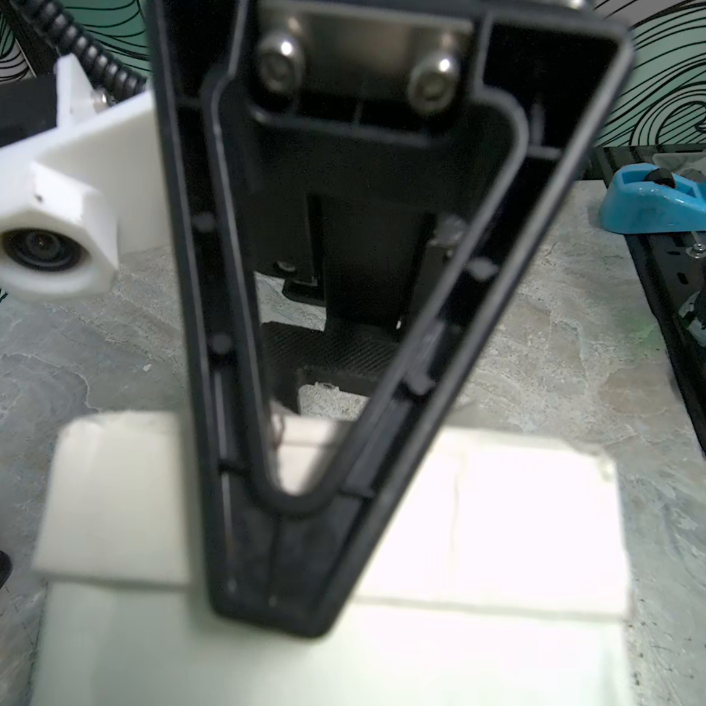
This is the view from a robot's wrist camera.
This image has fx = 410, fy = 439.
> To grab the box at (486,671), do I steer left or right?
right
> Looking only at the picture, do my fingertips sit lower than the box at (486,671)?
no
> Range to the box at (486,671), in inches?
1.8 inches
